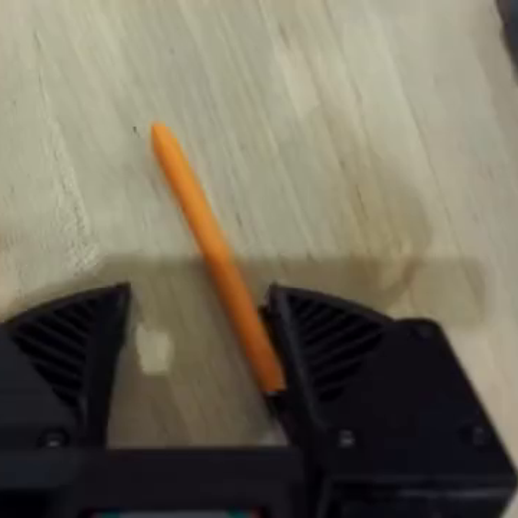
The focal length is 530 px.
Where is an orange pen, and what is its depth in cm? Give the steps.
Location: (180, 174)
Endpoints: (157, 124), (277, 390)
Span in the image = √((277 - 157)² + (390 - 124)²) = 292 px
Actual span ≈ 11.5 cm
Depth = focal length · actual span / span in the image = 530 · 11.5 / 292 = 20.9 cm
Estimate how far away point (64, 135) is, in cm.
21.0
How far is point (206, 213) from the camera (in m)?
0.21
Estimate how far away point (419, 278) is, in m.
0.21
